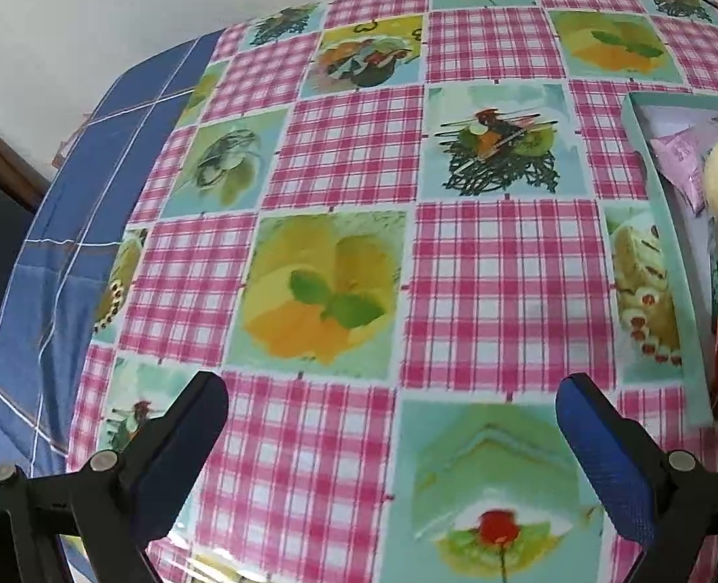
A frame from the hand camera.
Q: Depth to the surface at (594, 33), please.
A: 0.269 m
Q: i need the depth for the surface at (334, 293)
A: 0.254 m
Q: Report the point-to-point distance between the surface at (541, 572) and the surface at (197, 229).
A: 0.340 m
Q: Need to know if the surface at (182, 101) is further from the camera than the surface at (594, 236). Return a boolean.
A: True
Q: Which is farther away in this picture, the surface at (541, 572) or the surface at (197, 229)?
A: The surface at (197, 229)
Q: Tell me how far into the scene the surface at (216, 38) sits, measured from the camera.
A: 0.476 m
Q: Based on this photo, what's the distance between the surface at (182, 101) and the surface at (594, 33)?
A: 0.468 m
